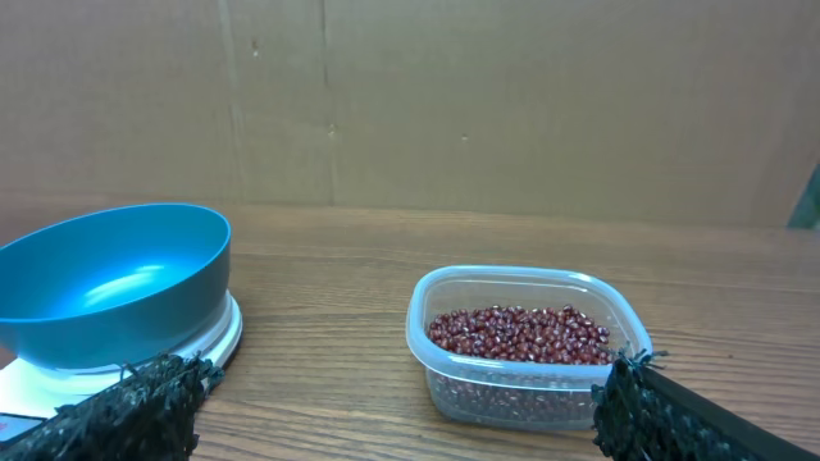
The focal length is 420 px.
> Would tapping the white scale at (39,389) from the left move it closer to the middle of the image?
Yes.
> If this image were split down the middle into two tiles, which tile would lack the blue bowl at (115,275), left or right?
Right.
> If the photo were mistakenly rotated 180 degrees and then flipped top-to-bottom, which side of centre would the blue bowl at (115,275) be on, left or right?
Right.
